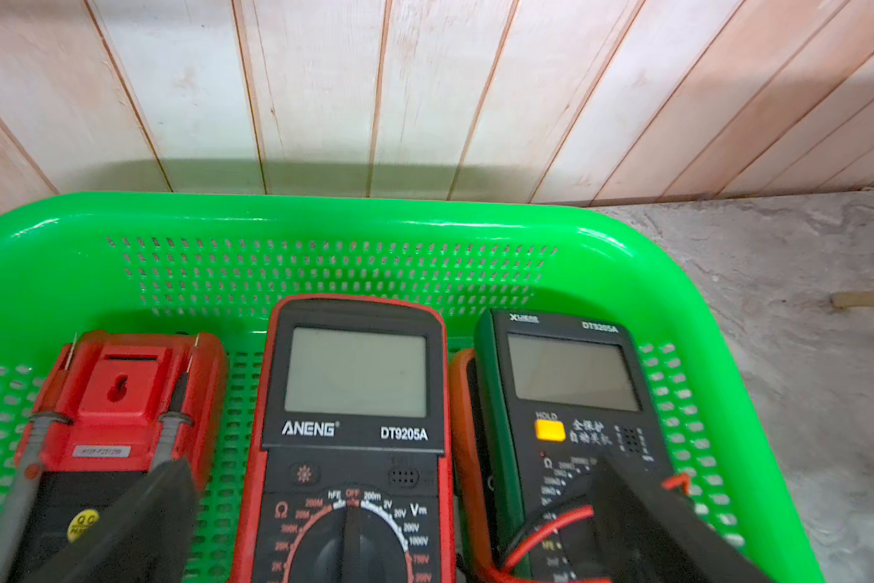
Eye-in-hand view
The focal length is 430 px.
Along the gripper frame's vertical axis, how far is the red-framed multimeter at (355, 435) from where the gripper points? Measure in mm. 63 down
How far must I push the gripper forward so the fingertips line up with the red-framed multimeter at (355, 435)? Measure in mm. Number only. 60
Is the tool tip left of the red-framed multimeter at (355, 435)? No.
